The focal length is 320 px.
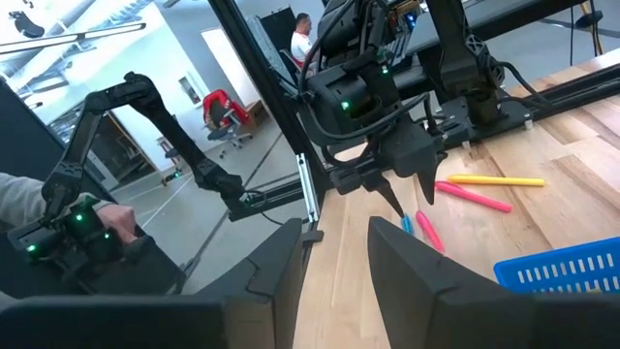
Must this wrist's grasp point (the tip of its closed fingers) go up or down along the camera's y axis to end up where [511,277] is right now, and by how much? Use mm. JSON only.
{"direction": "down", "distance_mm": 78}

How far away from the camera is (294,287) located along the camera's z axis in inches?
3.10

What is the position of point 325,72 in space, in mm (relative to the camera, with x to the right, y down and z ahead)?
(20, -110, 331)

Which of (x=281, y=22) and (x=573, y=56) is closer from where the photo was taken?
(x=573, y=56)

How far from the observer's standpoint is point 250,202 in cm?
81.1

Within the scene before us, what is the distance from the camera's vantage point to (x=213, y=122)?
503.0 centimetres

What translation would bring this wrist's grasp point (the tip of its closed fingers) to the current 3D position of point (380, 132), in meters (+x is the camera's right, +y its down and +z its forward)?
(0.075, -0.071, 0.258)

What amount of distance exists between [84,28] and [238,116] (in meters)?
2.28

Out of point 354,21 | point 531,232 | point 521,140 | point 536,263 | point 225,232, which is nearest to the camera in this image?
point 536,263

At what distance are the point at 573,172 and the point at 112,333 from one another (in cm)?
55.2

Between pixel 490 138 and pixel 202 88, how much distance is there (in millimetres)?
4936

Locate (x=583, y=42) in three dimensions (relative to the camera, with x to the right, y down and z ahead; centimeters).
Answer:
(93.1, -45.4, 104.8)

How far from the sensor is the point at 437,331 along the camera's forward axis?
6.3 cm

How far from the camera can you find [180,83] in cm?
481.3

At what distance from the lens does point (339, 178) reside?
39.9cm

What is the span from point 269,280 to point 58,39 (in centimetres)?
493.7

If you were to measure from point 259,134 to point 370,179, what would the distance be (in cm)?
487.7

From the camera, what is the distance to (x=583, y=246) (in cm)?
27.9

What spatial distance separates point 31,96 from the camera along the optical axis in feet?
13.97

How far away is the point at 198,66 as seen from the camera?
482.6 cm

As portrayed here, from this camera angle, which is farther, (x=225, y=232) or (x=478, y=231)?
(x=225, y=232)

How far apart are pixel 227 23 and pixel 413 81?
55.8 centimetres

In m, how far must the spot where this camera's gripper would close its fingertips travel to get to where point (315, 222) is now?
0.53

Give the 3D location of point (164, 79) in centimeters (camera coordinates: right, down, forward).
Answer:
(-215.7, -148.8, 474.0)

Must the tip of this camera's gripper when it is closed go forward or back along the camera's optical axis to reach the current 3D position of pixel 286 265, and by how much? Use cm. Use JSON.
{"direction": "back", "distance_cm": 4.0}

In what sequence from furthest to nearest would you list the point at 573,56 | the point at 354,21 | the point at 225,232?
1. the point at 225,232
2. the point at 573,56
3. the point at 354,21

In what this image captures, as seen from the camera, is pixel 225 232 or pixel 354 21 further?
pixel 225 232
